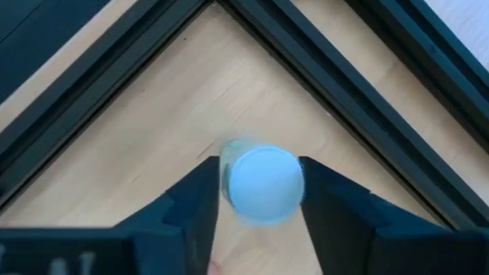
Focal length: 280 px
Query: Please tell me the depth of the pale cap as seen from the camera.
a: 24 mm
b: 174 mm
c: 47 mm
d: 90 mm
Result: d
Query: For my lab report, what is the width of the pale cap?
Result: 24 mm
